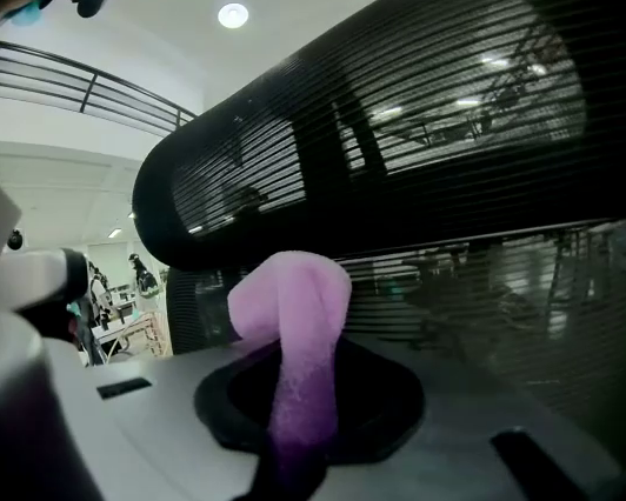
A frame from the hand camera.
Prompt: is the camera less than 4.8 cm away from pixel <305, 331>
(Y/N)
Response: N.

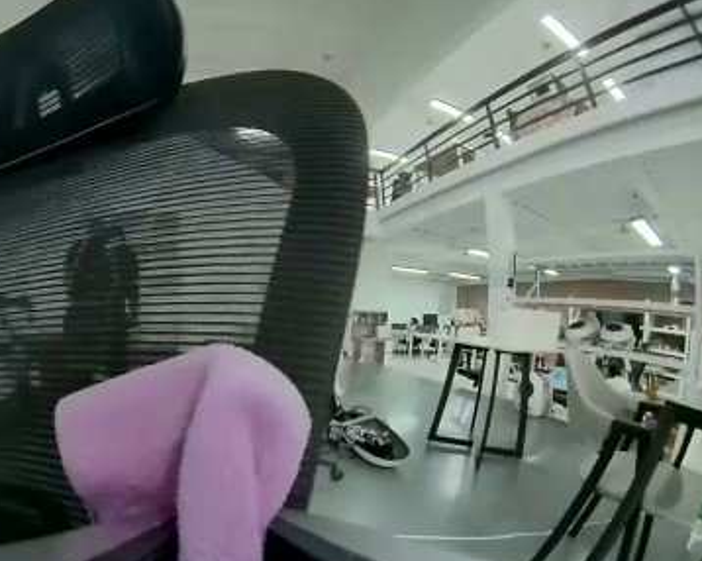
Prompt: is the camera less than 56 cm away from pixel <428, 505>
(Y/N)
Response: N.

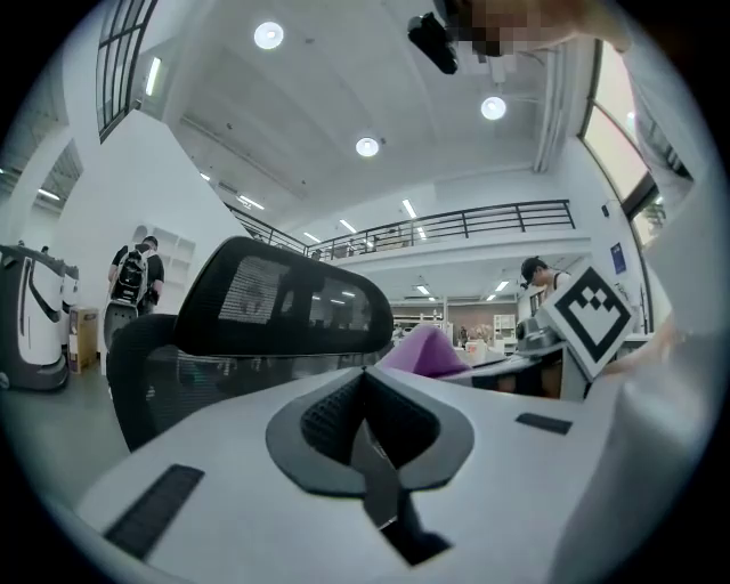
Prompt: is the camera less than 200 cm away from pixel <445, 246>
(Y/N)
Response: N.

